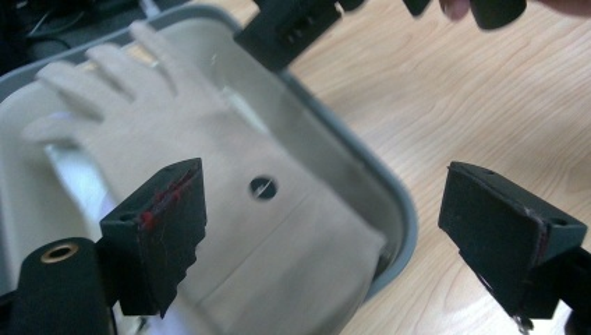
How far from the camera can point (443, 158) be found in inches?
10.51

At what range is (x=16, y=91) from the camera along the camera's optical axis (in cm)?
22.4

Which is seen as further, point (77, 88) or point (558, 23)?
point (558, 23)

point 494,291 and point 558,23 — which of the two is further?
point 558,23

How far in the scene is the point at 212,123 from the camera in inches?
6.91

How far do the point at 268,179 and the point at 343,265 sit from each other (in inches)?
2.26

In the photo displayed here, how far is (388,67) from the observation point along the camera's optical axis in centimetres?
33.4

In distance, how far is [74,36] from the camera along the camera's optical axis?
1.401 meters

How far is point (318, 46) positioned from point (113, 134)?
10.52 inches

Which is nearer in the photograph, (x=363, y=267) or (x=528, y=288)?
(x=528, y=288)

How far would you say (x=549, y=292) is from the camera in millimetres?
67

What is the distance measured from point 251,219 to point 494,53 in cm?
34.6

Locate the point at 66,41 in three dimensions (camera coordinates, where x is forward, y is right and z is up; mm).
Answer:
(1385, -1060, 584)

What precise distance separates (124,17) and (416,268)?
174.7 centimetres

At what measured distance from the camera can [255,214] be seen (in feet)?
0.474

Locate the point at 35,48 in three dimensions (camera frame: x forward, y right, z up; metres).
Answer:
(1.356, -1.174, 0.540)

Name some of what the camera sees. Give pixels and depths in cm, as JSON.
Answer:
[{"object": "beige glove", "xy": [230, 210], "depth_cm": 14.4}]

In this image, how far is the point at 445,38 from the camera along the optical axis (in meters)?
0.355
